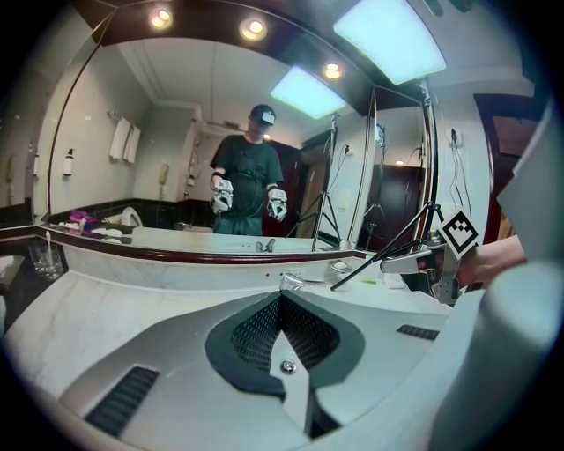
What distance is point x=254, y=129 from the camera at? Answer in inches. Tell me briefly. 33.2 in from the camera.
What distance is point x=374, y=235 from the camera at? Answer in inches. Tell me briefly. 32.6 in from the camera.
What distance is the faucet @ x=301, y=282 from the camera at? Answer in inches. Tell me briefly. 13.3 in from the camera.
